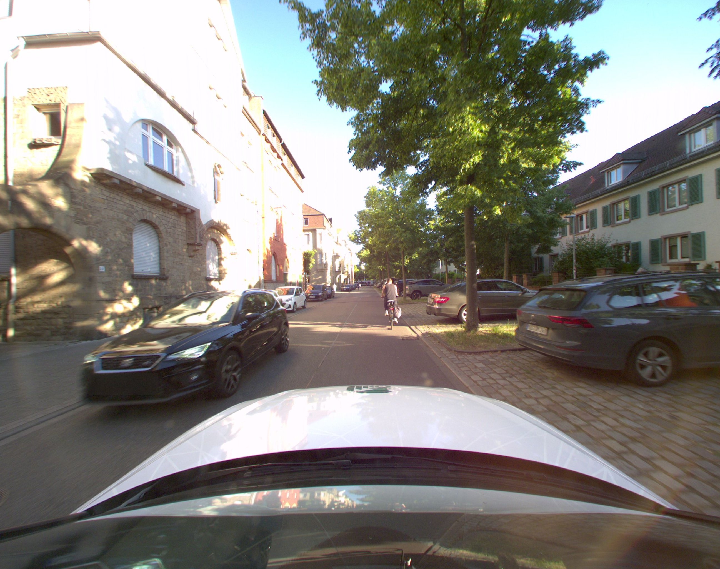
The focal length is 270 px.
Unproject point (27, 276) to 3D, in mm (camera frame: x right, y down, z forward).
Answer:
(-10012, -175, 7979)

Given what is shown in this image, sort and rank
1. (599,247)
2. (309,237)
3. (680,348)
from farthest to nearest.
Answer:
(309,237) → (599,247) → (680,348)

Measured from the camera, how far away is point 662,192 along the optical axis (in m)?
14.6

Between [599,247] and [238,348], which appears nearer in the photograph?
[238,348]

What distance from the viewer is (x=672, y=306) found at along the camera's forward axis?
12.1 ft

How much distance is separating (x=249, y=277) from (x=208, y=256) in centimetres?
473

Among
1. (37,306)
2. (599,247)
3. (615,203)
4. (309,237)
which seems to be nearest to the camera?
(37,306)

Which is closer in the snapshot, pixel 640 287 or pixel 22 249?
pixel 640 287

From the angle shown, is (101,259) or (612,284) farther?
(101,259)

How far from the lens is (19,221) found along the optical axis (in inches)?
246

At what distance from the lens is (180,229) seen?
11673 millimetres

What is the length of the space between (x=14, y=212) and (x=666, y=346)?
12.5m

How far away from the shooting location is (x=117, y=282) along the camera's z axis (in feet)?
28.4

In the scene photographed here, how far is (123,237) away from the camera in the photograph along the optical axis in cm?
893

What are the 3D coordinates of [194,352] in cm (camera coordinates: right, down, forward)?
(-228, 91, 359)

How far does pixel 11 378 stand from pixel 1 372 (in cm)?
82

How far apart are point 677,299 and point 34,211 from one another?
42.6 feet

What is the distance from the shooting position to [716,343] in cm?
359

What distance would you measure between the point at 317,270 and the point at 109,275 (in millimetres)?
41958

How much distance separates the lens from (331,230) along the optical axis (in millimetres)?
60051

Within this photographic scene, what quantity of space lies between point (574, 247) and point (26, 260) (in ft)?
84.2

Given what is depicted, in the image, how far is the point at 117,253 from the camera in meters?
8.69

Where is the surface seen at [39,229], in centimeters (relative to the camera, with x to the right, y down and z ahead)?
(-808, -132, 668)
